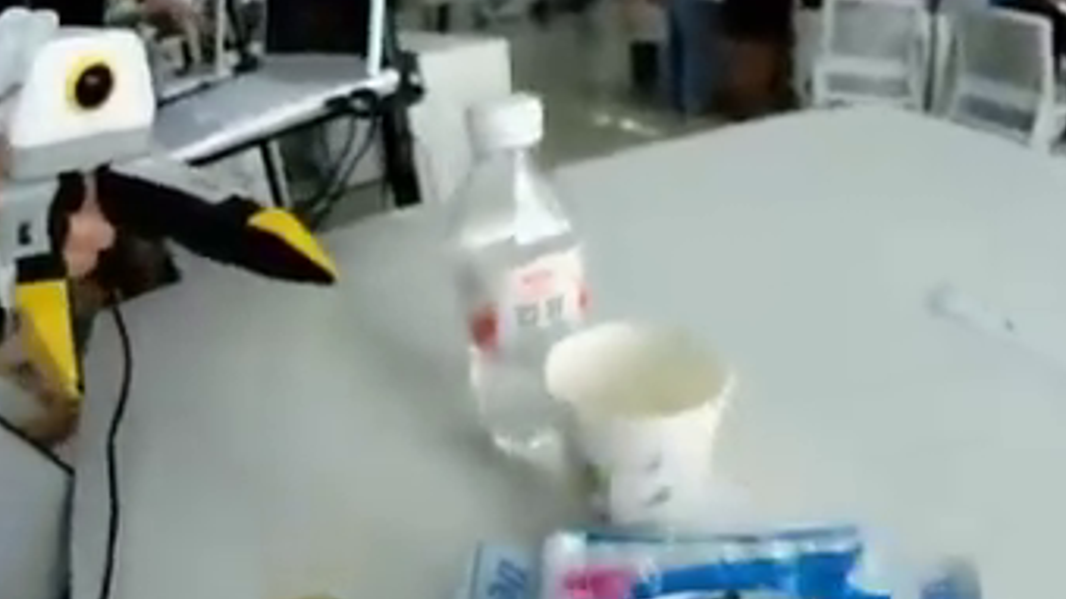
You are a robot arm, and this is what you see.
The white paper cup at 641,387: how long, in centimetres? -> Around 8.6 centimeters
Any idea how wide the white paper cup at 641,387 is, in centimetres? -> Around 5.8 centimeters
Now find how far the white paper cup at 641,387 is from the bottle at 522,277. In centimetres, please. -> Around 7.1 centimeters
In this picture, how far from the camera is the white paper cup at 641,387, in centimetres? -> Around 29.1 centimeters
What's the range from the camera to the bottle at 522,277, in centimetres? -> Around 28.2 centimeters
